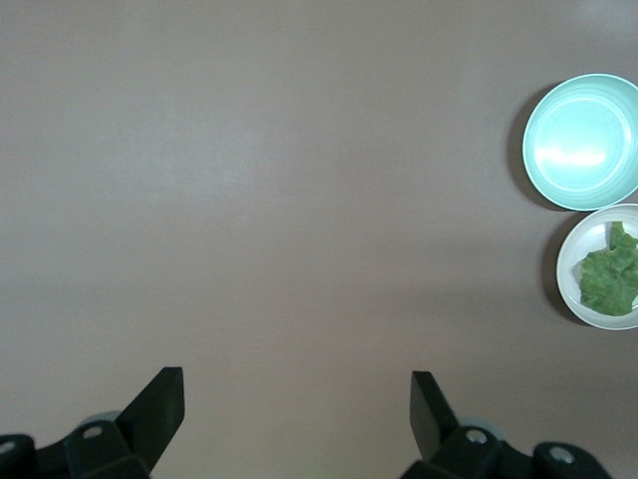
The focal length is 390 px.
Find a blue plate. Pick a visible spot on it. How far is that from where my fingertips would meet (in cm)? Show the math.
Where the fingertips would meet: at (297, 390), depth ≈ 16.4 cm
Blue plate: at (581, 132), depth ≈ 58.3 cm
Ahead = object depth − fingertip depth = 58.3 − 16.4 = 41.9 cm
Right of the fingertips ≈ 40.6 cm
Down from the fingertips ≈ -23.2 cm
Straight-line distance = √(ahead² + right² + down²) = √(41.9² + 40.6² + (-23.2)²) = 62.8 cm
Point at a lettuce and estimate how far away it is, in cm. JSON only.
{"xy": [608, 269], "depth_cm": 59.5}
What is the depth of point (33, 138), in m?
0.612
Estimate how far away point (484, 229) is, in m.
0.613
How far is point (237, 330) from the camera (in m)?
0.644
